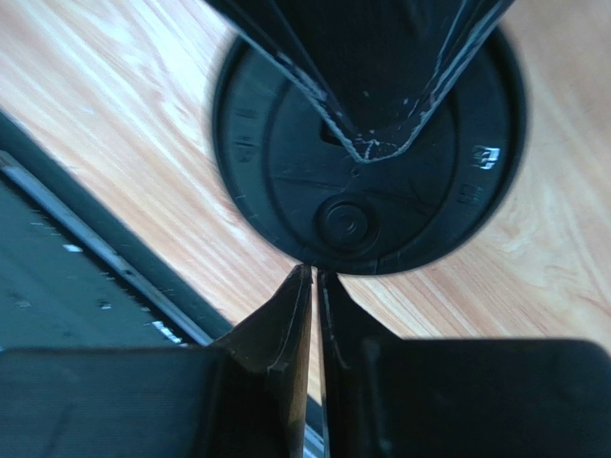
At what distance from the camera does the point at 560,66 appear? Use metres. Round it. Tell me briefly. The point at 560,66 is at a depth of 0.18 m.
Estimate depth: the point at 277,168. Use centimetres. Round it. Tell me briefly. The estimated depth of the point at 277,168 from the camera is 11 cm.
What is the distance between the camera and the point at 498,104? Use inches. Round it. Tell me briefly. The estimated depth of the point at 498,104 from the camera is 4 in.
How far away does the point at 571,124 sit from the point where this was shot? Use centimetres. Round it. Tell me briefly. Looking through the camera, the point at 571,124 is about 19 cm away.
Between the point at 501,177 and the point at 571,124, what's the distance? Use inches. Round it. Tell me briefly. Taking depth into account, the point at 501,177 and the point at 571,124 are 5 in apart.
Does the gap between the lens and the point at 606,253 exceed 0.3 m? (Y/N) N
